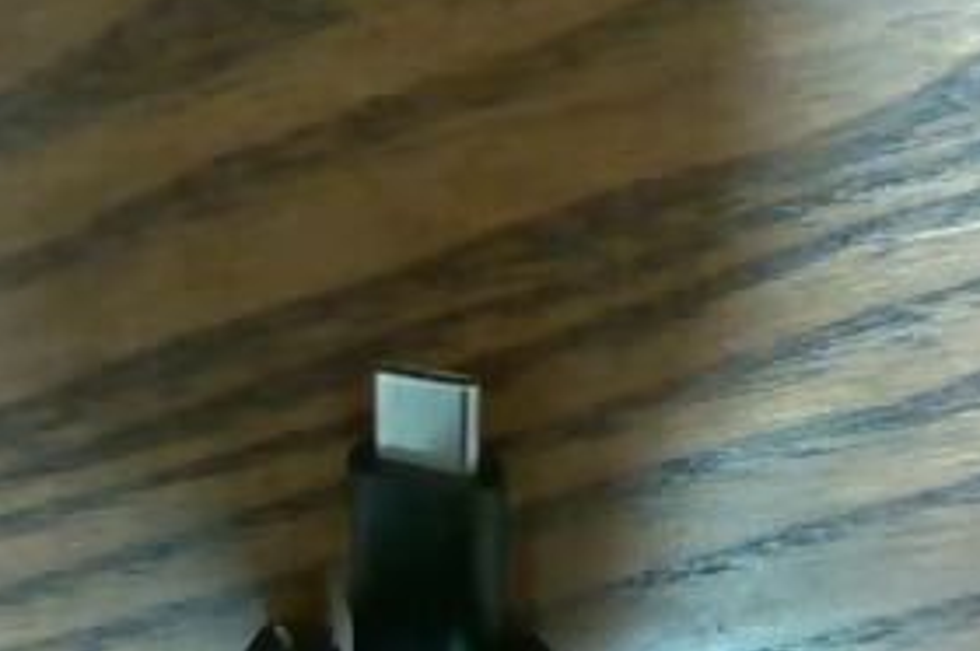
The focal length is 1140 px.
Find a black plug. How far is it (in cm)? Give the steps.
Position in the image: (425, 474)
Edges: (355, 638), (498, 638)
Size in the image = 498 − 355 = 143 px
Physical size ≈ 1.1 cm
Distance from the camera = focal length × physical size ÷ size in the image = 1140 × 1.1 ÷ 143 = 8.8 cm
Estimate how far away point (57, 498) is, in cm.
9.3
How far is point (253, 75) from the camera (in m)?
0.08
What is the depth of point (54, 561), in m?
0.10
